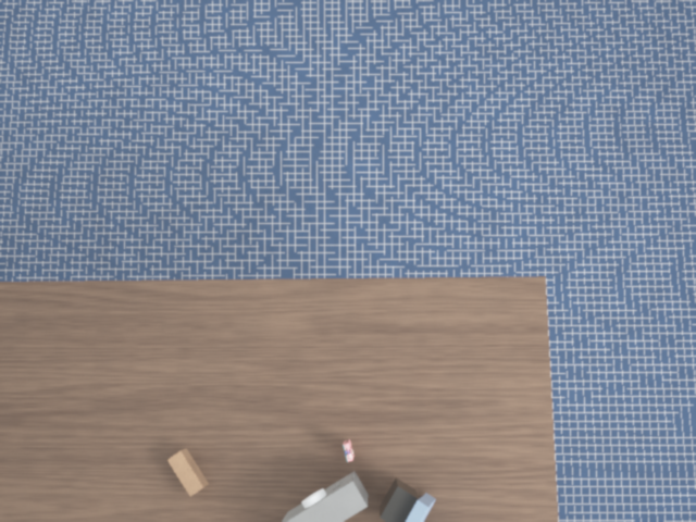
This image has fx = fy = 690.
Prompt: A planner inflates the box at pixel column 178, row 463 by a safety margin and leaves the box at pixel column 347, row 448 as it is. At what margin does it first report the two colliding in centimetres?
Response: 19.9

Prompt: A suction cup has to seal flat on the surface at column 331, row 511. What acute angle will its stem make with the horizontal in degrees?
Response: 90

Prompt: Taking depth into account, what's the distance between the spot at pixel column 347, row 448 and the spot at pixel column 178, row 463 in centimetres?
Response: 23.4

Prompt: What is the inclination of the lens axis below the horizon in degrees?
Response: 80

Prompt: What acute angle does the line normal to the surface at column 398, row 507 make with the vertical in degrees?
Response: 0

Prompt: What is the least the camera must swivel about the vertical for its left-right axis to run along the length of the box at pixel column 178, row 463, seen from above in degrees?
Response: 55

